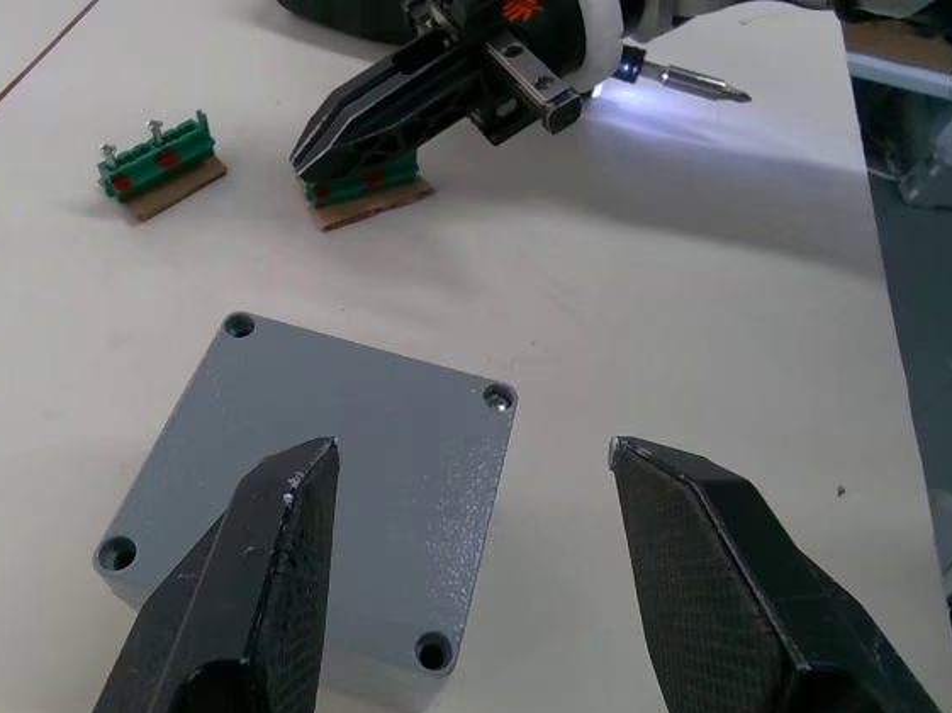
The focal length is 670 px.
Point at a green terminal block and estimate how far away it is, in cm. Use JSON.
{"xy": [180, 148], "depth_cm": 26.0}
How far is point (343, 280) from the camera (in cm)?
25.2
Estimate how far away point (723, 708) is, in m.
0.066
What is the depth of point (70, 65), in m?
0.312
